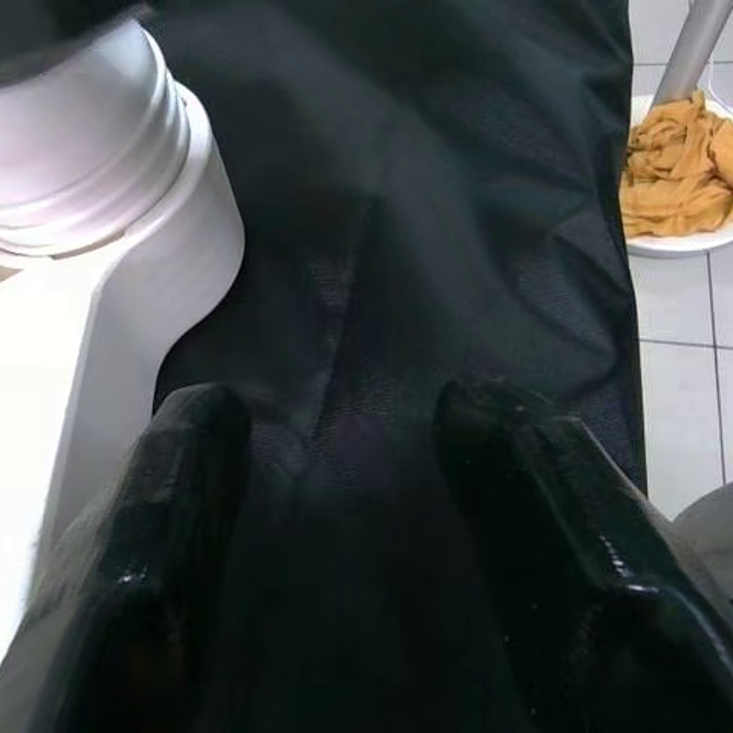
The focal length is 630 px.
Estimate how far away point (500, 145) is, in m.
0.150
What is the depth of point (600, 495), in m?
0.063
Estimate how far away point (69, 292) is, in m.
0.105
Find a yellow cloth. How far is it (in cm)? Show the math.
Location: (695, 174)
Edge pixels: (686, 99), (704, 229)
Apparent span = sqrt((704 - 686)**2 + (229 - 99)**2) = 131 px
Real span ~ 18.7 cm
Distance = focal length * real span / apparent span = 630 * 18.7 / 131 = 89.9 cm
